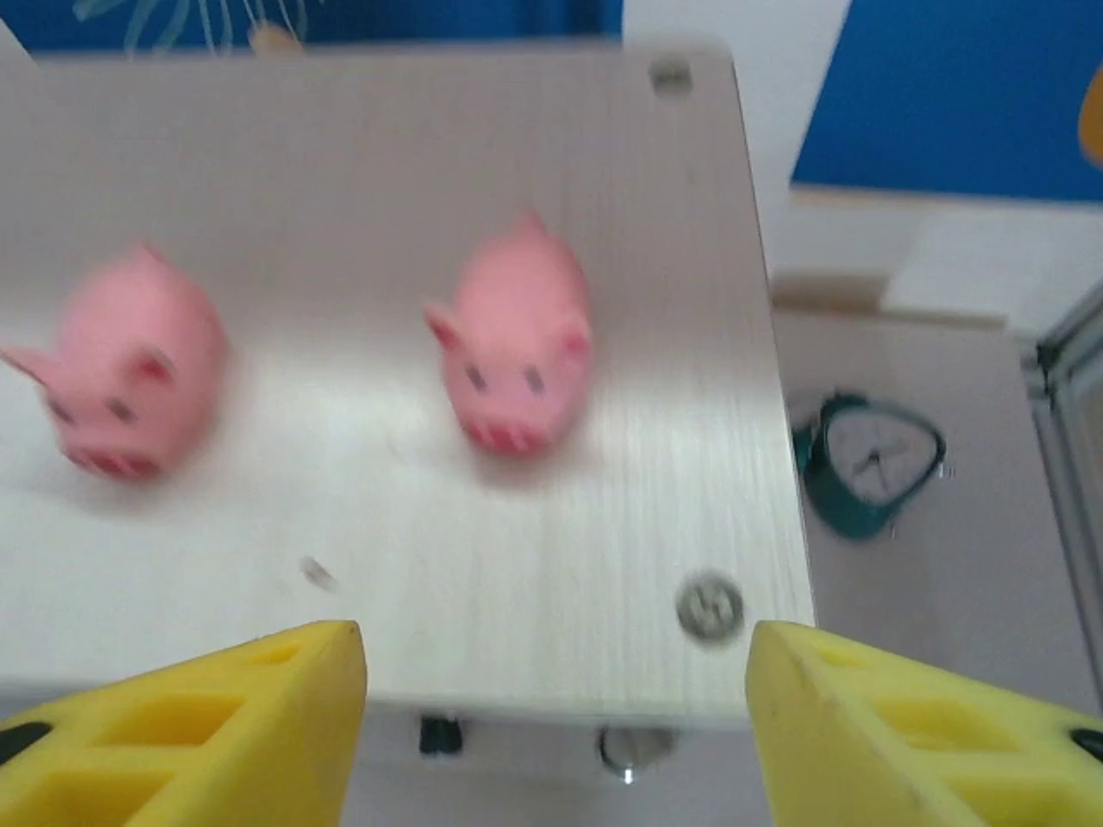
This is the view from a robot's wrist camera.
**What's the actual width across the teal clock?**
3.7 inches

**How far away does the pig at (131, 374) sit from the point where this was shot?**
5.2 inches

